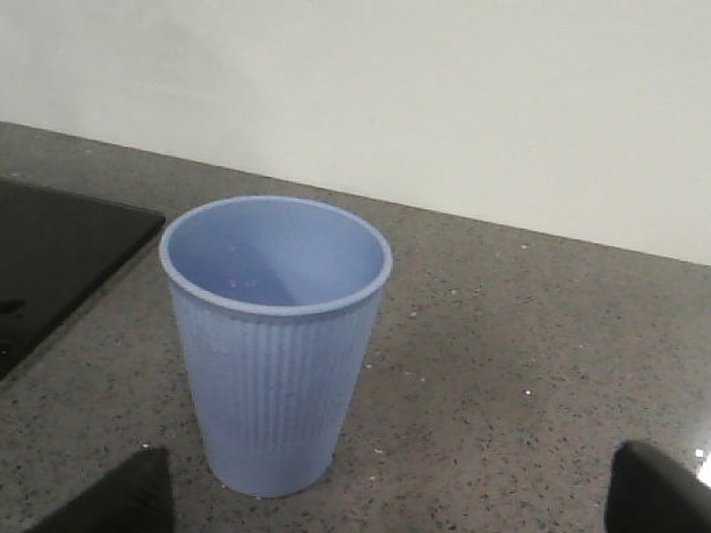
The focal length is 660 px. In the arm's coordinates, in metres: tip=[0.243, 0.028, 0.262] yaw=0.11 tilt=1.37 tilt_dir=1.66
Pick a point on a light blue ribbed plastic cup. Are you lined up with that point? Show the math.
Light blue ribbed plastic cup: pixel (278, 278)
Where the gripper would land, going straight down: below the picture
Gap right in the picture ≈ -0.044 m
Gap up in the picture ≈ 0.160 m
Picture right, in the arm's axes = (cos(yaw), sin(yaw)) = (cos(0.11), sin(0.11)) = (0.994, 0.110)
Picture up, in the arm's axes = (-sin(yaw), cos(yaw)) = (-0.110, 0.994)
Move = gap right * picture right + gap up * picture up = -0.044 * (0.994, 0.110) + 0.160 * (-0.110, 0.994) = (-0.061, 0.154) m
New position = tip + move = (0.243, 0.028) + (-0.061, 0.154) = (0.182, 0.182) m
Distance to move = sqrt((-0.061)^2 + 0.154^2) = 0.166 m
Lined up (within 0.02 m)? 0.166 >= 0.02, so no
